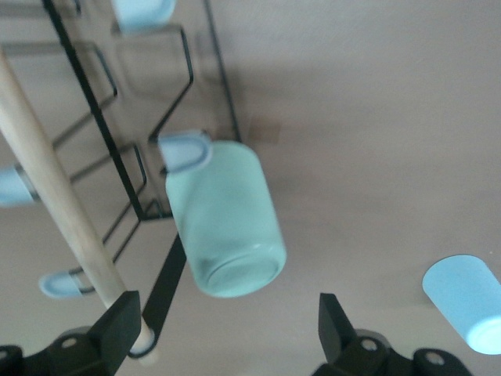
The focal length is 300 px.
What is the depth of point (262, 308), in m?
0.406
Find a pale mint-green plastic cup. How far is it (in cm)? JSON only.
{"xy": [227, 218], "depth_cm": 20.3}
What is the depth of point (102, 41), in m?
0.265
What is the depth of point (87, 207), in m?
0.342
